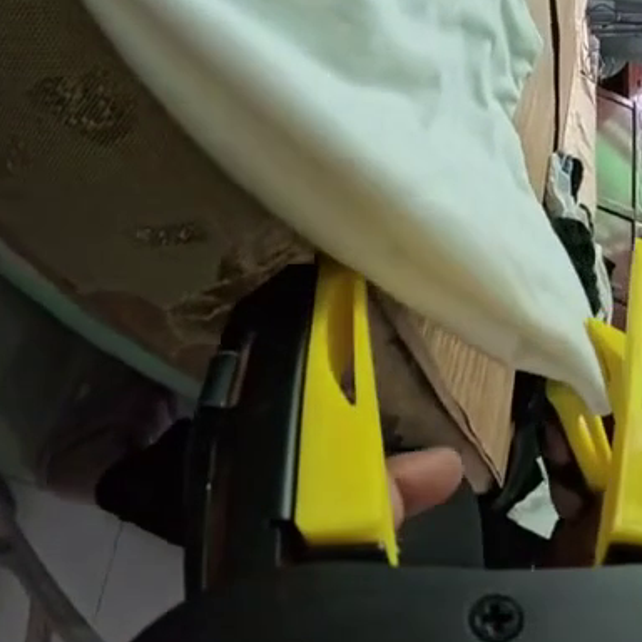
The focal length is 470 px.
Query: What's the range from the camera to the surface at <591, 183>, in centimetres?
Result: 253 centimetres.
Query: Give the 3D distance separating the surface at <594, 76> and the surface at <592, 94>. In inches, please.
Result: 9 inches.
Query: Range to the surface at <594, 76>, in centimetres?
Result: 297 centimetres.
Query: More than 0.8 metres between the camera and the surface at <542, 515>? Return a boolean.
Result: True
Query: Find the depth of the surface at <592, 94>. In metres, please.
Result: 2.92 metres.
